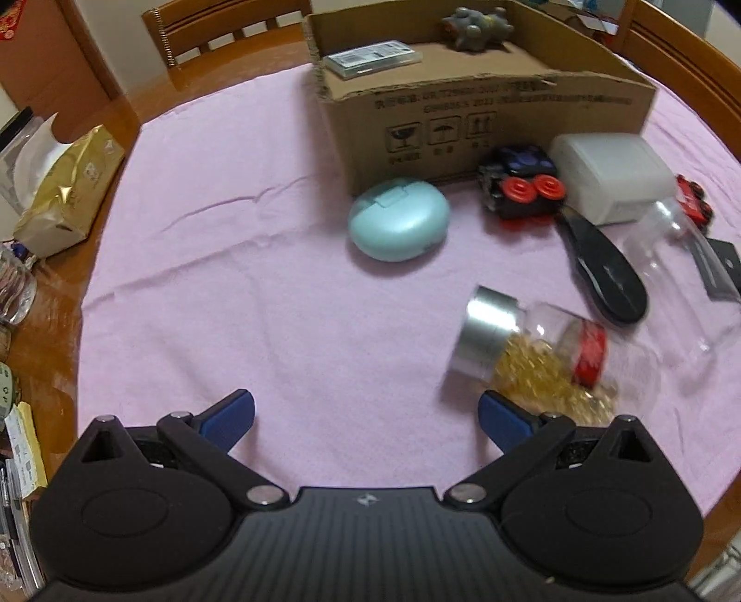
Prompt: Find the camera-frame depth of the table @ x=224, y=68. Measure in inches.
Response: 14.9 inches

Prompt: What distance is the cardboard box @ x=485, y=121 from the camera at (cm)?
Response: 17.3 centimeters

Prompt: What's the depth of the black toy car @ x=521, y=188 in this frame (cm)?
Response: 17.2 centimeters

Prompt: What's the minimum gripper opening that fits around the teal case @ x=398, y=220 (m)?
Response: 0.057 meters

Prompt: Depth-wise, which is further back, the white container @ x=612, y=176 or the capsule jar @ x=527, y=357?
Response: the white container

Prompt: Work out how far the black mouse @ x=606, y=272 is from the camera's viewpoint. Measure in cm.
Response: 16.1 centimeters

